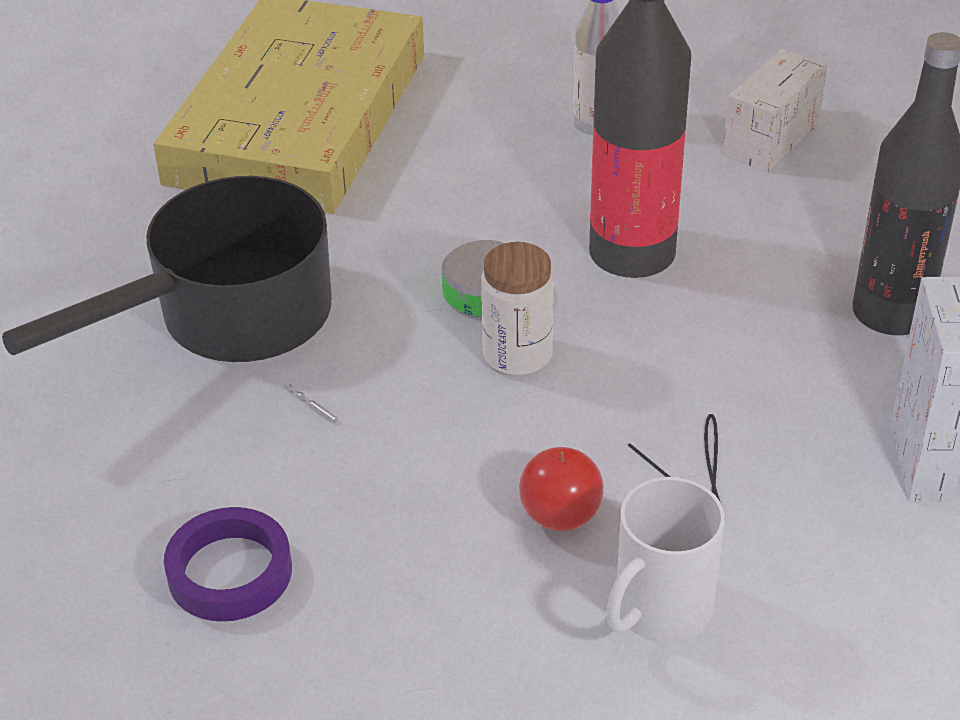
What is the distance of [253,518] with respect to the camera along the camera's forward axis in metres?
1.399

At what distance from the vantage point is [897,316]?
1572 millimetres

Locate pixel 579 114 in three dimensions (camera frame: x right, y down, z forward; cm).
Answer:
(10.9, -27.0, 183.0)

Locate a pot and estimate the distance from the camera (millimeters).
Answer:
[221,251], 1684 millimeters

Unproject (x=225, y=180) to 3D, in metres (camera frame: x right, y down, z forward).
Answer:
(-0.250, -0.176, 1.632)

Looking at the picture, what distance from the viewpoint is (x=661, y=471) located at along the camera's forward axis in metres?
1.459

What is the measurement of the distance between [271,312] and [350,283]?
137 millimetres

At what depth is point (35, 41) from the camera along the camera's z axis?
6.566 ft

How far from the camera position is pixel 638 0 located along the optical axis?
4.857ft

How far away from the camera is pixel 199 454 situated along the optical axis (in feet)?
4.884

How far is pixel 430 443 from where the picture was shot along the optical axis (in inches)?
58.80

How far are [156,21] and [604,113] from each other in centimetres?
72.7

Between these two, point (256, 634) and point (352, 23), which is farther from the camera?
point (352, 23)

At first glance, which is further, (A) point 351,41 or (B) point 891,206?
(A) point 351,41

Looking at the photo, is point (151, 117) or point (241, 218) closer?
point (241, 218)

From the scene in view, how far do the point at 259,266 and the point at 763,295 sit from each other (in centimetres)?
50.3

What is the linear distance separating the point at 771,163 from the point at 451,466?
548mm

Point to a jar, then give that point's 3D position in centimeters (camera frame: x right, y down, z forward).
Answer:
(517, 308), at (3.4, -4.6, 149.3)

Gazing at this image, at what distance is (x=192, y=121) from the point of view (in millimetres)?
1775
